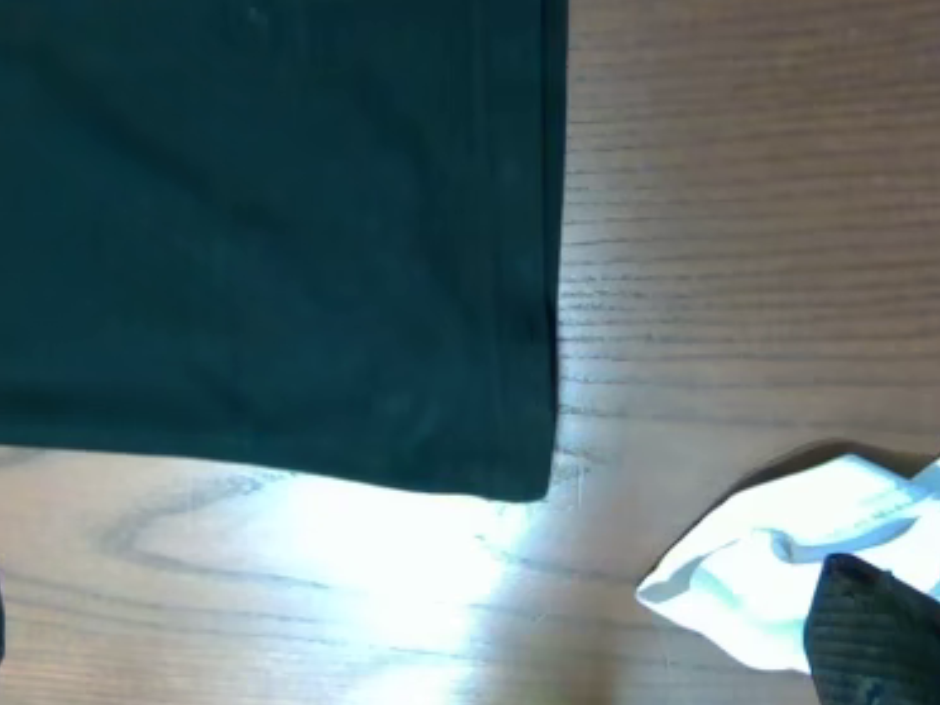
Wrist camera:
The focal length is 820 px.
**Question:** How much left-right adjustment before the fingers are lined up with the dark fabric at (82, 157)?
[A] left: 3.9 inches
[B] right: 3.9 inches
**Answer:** [A] left: 3.9 inches

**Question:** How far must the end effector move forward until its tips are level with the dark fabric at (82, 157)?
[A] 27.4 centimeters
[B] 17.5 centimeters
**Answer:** [B] 17.5 centimeters

